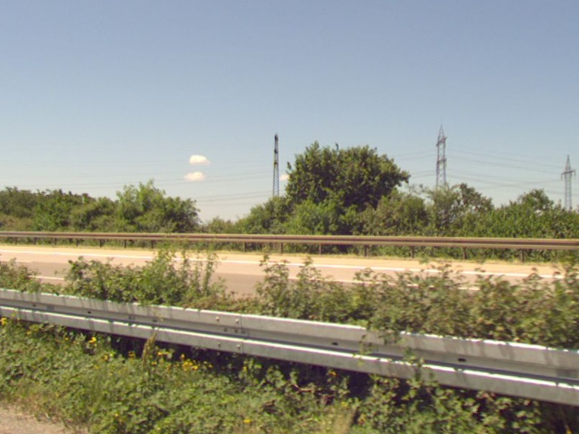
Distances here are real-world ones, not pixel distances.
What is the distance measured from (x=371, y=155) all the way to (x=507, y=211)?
7.44 m

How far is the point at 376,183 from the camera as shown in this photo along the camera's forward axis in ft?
104

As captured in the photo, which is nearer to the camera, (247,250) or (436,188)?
(436,188)

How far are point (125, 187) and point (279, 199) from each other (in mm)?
10727

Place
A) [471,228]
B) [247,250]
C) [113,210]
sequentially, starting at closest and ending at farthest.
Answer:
[471,228], [247,250], [113,210]

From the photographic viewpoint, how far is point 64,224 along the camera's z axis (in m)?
44.4

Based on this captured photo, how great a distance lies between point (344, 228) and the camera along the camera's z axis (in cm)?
3144

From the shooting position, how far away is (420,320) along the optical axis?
450 inches

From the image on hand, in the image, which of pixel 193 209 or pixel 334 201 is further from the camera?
pixel 193 209

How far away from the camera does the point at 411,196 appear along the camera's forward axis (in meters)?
31.7

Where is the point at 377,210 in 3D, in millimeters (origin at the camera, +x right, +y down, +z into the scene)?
(3701, -285, 31855)

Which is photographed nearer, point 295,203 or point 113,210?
point 295,203

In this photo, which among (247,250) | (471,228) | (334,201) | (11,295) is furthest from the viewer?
(247,250)

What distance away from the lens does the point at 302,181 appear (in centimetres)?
3281

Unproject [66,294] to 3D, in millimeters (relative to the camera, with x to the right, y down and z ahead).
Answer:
(-2255, 764, 7682)

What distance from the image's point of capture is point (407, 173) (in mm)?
32311

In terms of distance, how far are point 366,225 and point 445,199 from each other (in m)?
3.65

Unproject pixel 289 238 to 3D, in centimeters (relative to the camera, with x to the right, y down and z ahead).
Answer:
(1, 81, 2929)

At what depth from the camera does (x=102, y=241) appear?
37.1 m

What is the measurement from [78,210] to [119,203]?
17.8 ft

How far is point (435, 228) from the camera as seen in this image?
2877cm

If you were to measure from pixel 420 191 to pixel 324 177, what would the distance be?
161 inches

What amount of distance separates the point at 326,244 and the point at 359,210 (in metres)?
3.99
